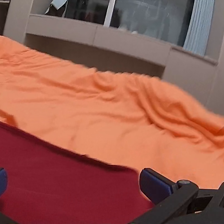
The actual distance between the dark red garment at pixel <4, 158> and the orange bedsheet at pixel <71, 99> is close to 48.6 centimetres.
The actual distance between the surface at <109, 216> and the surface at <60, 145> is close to 21.6 centimetres.
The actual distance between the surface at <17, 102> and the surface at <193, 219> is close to 60.6 centimetres.
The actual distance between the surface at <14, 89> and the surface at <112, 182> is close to 58.7 centimetres.
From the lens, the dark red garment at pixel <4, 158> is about 28.8 centimetres away.
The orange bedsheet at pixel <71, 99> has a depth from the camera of 75.8 centimetres.
